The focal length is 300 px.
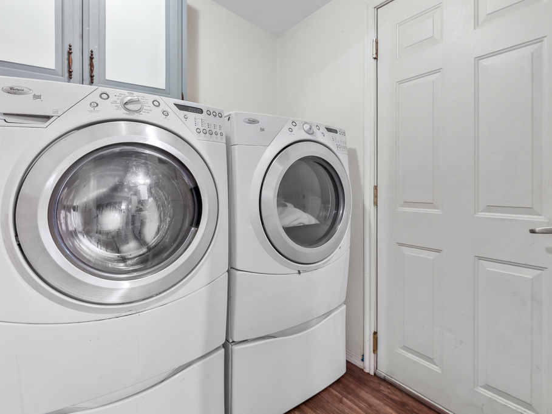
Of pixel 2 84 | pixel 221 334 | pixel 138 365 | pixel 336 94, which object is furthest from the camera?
pixel 336 94

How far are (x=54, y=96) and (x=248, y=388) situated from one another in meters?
1.25

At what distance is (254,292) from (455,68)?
132 centimetres

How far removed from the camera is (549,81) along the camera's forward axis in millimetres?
1083

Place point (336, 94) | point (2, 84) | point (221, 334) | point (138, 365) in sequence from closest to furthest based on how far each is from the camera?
point (2, 84) → point (138, 365) → point (221, 334) → point (336, 94)

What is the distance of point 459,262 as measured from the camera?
1.34 metres

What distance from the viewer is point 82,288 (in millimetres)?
865

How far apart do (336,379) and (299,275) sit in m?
0.69

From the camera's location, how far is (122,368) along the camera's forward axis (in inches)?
37.2

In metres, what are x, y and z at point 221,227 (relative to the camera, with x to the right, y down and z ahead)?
(-0.21, 0.08, 1.13)

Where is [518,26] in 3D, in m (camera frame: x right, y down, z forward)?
(0.93, -0.69, 1.14)

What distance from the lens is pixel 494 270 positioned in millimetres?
1236

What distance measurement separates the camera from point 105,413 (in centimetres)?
93

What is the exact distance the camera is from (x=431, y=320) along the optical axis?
1.43 metres

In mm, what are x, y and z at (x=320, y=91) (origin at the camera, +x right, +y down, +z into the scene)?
(297, -769, 1994)

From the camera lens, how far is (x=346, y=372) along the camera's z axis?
5.57 feet

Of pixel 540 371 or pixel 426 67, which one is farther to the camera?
pixel 426 67

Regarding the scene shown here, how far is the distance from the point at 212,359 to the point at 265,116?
993mm

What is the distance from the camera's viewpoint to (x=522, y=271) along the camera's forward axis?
1.16m

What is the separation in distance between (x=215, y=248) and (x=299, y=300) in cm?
49

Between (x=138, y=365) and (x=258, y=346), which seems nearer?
(x=138, y=365)

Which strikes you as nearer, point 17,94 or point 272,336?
point 17,94

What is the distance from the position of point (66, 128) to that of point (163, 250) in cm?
46
